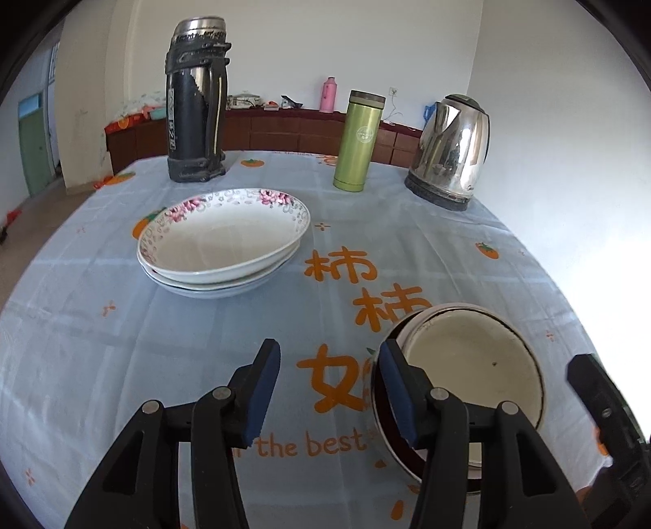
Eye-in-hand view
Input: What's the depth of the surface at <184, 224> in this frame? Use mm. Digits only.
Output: 252
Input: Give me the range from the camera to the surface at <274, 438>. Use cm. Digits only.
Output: 13.8
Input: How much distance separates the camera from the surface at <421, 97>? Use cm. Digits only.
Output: 185.5
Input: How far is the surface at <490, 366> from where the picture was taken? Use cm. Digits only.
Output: 14.1
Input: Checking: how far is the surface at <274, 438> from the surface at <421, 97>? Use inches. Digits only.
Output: 107.6
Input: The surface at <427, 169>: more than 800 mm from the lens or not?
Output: no
